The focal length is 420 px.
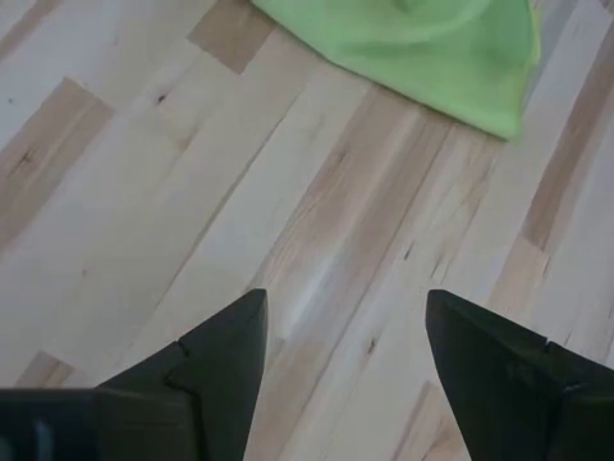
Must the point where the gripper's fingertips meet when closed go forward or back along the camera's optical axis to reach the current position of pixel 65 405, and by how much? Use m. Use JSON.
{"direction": "back", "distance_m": 0.074}

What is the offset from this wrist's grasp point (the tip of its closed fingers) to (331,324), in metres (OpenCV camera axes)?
(0.007, 0.049, 0.190)

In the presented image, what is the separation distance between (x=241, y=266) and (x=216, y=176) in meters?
0.07

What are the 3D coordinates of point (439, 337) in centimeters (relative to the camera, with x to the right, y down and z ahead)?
(3.1, 2.5, 9.7)

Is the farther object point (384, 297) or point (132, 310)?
point (384, 297)

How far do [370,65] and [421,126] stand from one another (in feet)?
0.21

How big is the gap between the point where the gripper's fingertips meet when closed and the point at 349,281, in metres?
0.20

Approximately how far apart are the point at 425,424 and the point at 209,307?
18.3cm

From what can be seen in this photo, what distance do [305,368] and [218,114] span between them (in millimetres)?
191

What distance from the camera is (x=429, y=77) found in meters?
0.35

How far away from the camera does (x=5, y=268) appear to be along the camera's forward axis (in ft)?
0.82

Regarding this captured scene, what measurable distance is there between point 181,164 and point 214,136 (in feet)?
0.10

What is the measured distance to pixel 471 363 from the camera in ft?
0.27

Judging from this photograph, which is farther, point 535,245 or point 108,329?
point 535,245

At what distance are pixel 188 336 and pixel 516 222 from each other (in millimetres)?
344

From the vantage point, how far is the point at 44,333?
250 millimetres

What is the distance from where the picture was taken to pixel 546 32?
39.2 centimetres

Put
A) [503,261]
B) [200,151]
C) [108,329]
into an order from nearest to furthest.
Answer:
[108,329] < [200,151] < [503,261]

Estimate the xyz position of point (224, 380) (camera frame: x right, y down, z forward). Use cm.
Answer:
(-1.4, 2.5, 6.9)

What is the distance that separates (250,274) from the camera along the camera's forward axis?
28.8 centimetres

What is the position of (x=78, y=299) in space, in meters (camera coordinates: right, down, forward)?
(-0.143, 0.043, 0.258)

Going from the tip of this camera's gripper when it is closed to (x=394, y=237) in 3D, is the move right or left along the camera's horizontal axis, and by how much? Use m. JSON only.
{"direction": "right", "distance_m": 0.057}

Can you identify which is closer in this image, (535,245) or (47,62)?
(47,62)

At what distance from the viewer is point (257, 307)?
9.1 cm

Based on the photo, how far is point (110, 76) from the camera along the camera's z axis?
28.1 centimetres

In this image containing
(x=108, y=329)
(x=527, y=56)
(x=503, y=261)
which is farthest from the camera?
(x=527, y=56)

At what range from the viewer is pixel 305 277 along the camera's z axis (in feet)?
0.98
